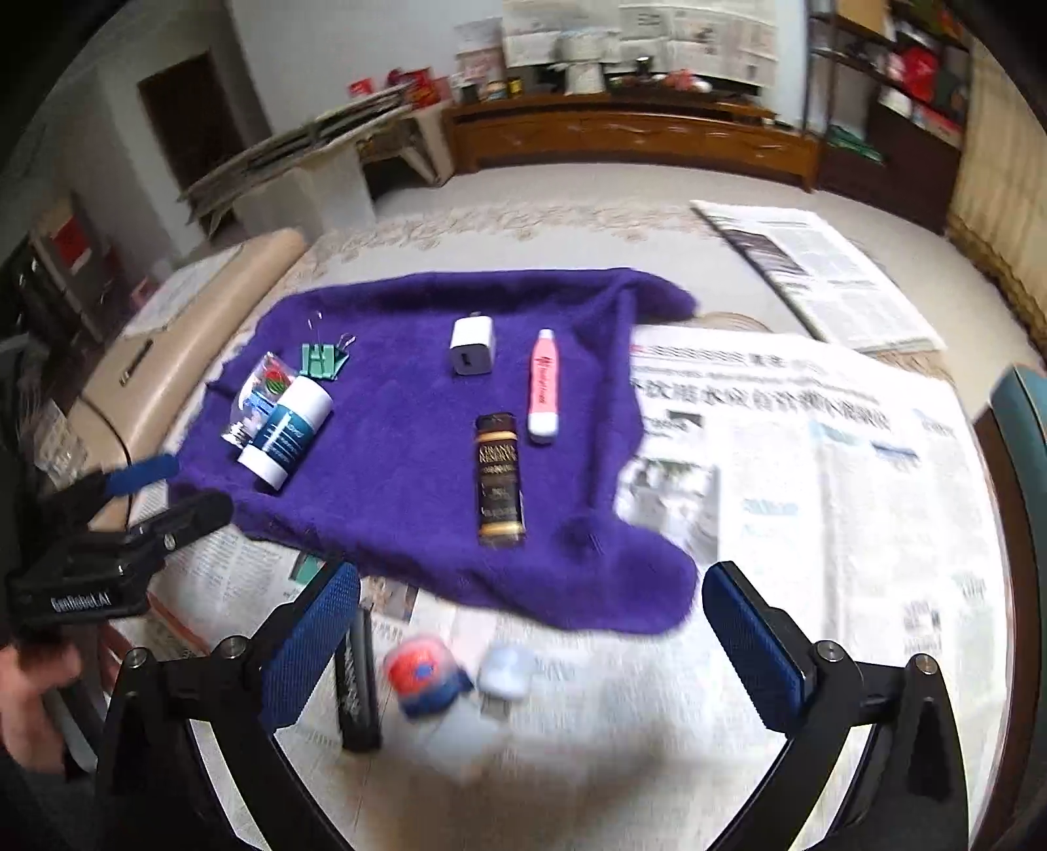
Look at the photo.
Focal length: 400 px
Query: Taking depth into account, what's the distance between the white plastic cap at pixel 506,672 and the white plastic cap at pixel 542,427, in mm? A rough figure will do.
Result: approximately 127 mm
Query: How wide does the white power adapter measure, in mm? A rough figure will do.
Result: approximately 28 mm
